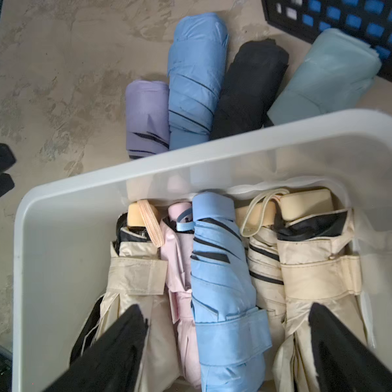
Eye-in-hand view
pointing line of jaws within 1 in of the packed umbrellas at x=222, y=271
No.
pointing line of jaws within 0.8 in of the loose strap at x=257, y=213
No.
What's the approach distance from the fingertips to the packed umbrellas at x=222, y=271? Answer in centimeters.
7.9 cm.
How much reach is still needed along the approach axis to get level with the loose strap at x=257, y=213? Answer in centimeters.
14.0 cm.
